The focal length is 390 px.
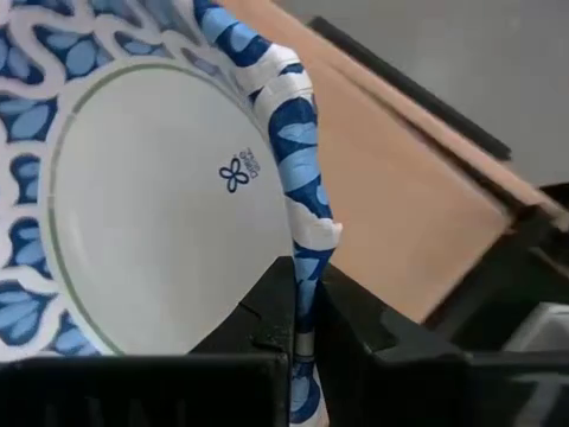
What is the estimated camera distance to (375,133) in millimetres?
374

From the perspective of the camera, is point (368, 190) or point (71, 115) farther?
point (368, 190)

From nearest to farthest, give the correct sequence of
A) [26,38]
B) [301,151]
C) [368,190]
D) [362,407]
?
[362,407], [301,151], [26,38], [368,190]

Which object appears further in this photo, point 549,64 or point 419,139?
point 549,64

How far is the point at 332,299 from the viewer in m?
0.080

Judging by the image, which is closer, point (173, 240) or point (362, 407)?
point (362, 407)

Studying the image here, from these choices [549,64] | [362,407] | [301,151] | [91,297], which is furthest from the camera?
[549,64]

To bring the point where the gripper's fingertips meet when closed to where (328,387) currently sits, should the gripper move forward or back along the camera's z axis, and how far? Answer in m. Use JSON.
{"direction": "back", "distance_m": 0.025}

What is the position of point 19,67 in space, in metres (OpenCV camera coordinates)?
(-0.094, -0.052, 0.133)

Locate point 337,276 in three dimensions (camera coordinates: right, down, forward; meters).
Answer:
(0.012, 0.015, 0.091)

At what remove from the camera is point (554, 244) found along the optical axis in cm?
34.3

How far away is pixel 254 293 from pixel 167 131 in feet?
0.281

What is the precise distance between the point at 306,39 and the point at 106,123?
291mm

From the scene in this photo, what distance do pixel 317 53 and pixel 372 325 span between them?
36.2 centimetres

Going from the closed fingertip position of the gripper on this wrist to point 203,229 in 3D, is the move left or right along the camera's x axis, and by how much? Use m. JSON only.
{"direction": "left", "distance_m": 0.037}

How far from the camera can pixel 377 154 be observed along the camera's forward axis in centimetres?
37.2

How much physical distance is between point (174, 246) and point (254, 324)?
0.297 feet

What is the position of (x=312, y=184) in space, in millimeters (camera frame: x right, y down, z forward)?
(6, -7, 87)

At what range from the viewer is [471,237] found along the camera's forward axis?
0.356 metres

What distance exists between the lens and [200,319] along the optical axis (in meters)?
0.148

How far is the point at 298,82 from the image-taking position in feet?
0.285

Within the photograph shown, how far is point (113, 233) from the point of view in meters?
0.153

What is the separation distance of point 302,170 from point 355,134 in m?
0.303

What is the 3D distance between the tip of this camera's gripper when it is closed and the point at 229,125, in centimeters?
6.3

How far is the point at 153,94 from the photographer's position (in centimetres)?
14.0

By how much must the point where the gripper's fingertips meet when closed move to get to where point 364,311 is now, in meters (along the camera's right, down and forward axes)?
(0.009, 0.000, -0.036)

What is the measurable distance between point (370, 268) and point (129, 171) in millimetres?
260
